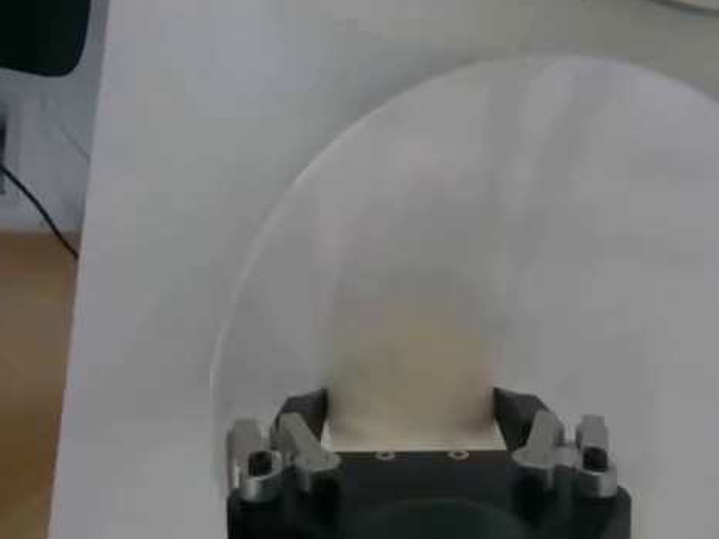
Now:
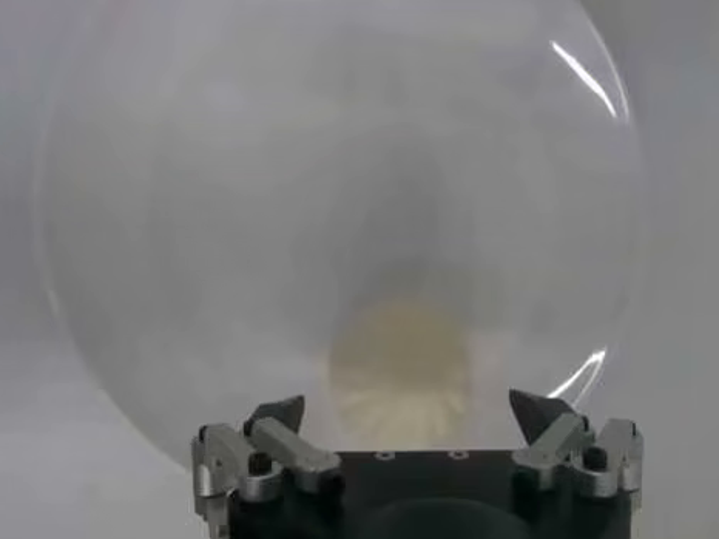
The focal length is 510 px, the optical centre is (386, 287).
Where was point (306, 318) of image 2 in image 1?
hidden
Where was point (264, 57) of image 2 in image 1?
[448, 229]
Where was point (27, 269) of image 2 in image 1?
[184, 439]
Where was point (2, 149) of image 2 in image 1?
[174, 315]
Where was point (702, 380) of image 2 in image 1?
out of view
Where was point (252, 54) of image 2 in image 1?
[436, 226]
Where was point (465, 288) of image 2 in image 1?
[640, 483]
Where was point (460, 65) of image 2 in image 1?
[657, 240]
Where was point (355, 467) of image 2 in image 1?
on the gripper
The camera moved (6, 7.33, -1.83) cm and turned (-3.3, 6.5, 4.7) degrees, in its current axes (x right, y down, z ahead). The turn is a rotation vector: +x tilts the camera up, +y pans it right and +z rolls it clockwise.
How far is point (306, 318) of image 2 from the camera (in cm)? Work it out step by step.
Match in image 1: hidden, so can't triangulate
Depth ≈ 26.9 cm
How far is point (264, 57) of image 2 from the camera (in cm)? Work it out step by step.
Match in image 1: (448, 229)
Lens distortion: small
Corrected for the turn = (448, 229) rotated by (3.3, -6.5, -4.7) degrees = (384, 197)
Parallax in y = 197 - 57 = 140 px
Pixels from centre = 197 - 287 = -90 px
Depth = (focal length × move down - pixels from centre × move ahead) / parallax = (510 × 7.33 - (-90) × (-1.83)) / 140 = (3738.3 - 164.7) / 140 = 3573.6 / 140 = 25.5 cm
